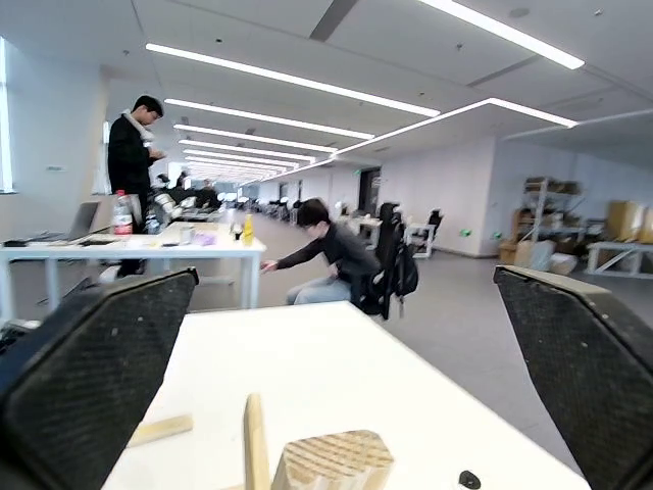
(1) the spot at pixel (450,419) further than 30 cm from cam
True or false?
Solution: true
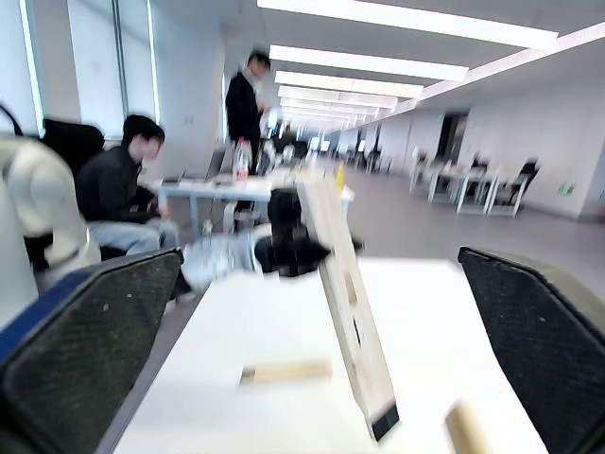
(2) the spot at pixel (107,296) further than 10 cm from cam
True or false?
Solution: false
